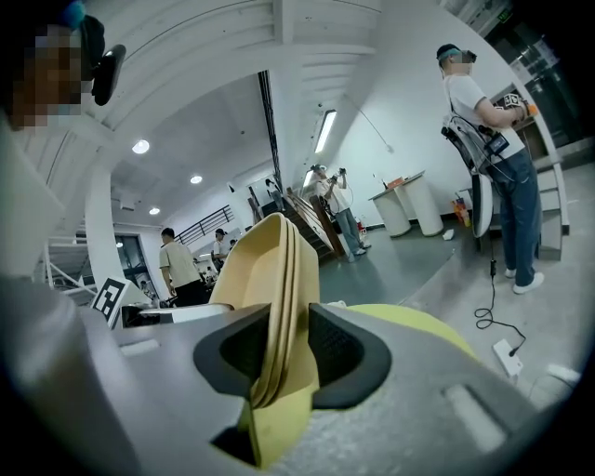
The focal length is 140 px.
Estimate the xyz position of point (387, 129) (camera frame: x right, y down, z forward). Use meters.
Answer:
(1.332, -1.541, 1.550)

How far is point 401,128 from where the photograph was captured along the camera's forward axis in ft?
4.386

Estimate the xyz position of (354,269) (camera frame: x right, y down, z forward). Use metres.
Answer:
(0.795, 0.468, 1.795)

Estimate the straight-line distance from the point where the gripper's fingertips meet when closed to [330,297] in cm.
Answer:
152.4

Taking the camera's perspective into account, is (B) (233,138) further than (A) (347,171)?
Yes

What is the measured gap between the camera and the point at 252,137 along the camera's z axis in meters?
5.165

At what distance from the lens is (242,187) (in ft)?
22.051

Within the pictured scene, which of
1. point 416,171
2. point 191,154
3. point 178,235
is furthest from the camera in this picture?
point 178,235

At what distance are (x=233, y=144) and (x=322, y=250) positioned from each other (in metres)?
5.685

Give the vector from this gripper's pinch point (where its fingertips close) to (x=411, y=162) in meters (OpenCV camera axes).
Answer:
(1.609, -1.064, 1.388)

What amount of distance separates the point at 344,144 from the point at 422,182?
201.2 cm

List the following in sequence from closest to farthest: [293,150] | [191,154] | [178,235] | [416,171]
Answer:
1. [416,171]
2. [293,150]
3. [191,154]
4. [178,235]

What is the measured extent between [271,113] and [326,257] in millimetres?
3304

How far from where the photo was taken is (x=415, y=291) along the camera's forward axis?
0.822 m

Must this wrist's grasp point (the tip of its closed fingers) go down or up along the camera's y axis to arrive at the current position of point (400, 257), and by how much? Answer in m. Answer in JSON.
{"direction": "down", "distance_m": 0.205}

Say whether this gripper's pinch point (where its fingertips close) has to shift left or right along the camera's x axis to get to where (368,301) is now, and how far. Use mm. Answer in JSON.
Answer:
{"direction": "right", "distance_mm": 630}

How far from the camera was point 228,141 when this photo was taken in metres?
4.768

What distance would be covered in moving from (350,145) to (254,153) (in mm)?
5291

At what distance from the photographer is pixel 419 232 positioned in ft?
5.160

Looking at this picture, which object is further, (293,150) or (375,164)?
(293,150)

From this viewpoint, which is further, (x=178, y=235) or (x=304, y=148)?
(x=178, y=235)

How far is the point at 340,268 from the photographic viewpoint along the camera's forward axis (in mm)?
2079

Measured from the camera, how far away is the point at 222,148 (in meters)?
4.925

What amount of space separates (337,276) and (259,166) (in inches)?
277.31

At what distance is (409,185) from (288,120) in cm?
200.9

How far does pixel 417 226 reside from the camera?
1.793 metres

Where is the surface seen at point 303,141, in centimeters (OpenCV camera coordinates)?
(16.2, -207.0, 278.0)
